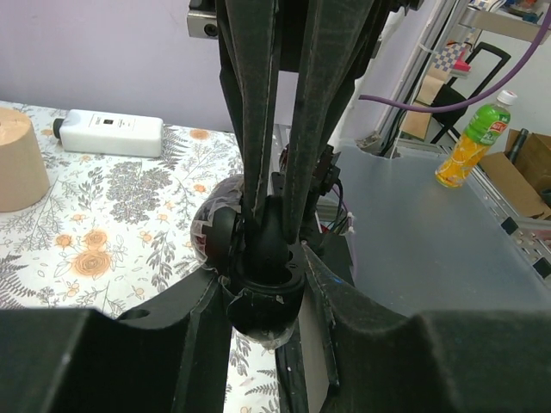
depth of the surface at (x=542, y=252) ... 65 centimeters
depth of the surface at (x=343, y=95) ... 13 centimeters
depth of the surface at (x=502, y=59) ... 167 centimeters
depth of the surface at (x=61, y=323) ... 3 centimeters
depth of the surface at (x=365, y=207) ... 65 centimeters
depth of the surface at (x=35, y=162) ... 46 centimeters
